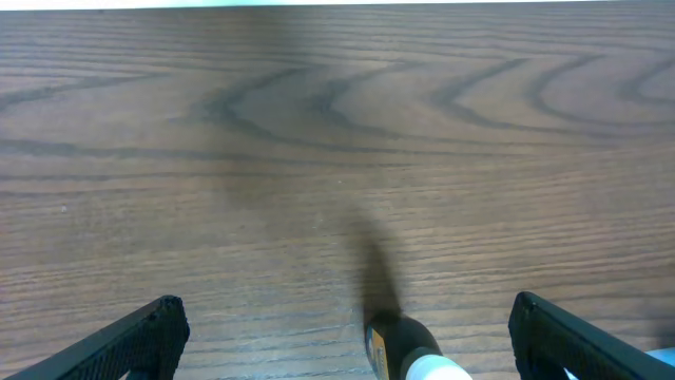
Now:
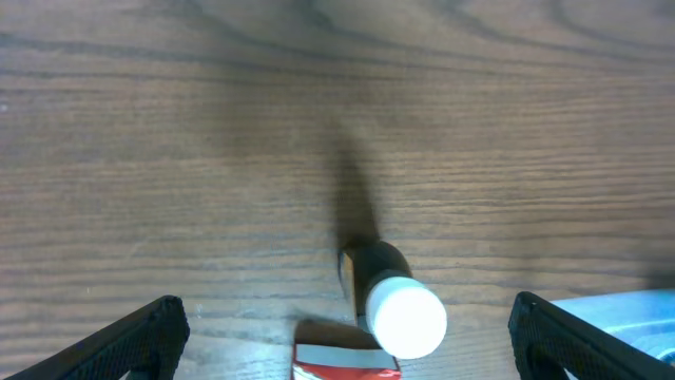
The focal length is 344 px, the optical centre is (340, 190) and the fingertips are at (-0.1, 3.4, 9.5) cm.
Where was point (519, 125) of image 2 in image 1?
[517, 198]
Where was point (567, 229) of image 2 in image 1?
[574, 292]
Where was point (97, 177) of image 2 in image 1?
[142, 267]
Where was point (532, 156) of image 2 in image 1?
[532, 226]
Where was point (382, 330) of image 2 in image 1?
out of view
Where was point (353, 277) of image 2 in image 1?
[385, 355]
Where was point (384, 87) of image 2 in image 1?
[395, 172]
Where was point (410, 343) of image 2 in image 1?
out of view
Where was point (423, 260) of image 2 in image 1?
[443, 330]
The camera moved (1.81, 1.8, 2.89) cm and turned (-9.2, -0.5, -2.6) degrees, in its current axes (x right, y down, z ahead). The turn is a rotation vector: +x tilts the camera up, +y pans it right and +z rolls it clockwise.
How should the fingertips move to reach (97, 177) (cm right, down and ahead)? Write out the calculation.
Same point in image 1: (142, 267)
Lens distortion: small
Without the rotation = (142, 267) rotated by (9.2, 0.5, 2.6) degrees = (148, 202)
Parallax in x = 148 - 97 = 51 px
Pixels from centre = 148 - 340 = -192 px
Depth = (focal length * move right - pixels from centre * move ahead) / parallax = (344 * 1.81 - (-192) * 2.89) / 51 = (622.64 - (-554.88)) / 51 = 1177.52 / 51 = 23.1 cm
Right of the camera: about -16.6 cm
Down from the camera: about -0.9 cm
From the fingertips = (right, down, depth) - fingertips = (-16.6, -0.9, 23.1) - (-0.1, 3.4, 9.5) = (-16.5, -4.3, 13.6) cm
Would the fingertips close on that exact spot? no
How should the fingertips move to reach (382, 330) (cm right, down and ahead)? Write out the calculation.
Same point in image 1: out of view, so can't triangulate
Depth by eye: about 13.8 cm
Right of the camera = (x - centre x) * depth / focal length = (382 - 340) * 13.8 / 344 = 1.7 cm
Down from the camera = (y - centre y) * depth / focal length = (330 - 190) * 13.8 / 344 = 5.6 cm
From the fingertips = (right, down, depth) - fingertips = (1.7, 5.6, 13.8) - (-0.1, 3.4, 9.5) = (1.8, 2.2, 4.3) cm
Would the fingertips close on that exact spot? no
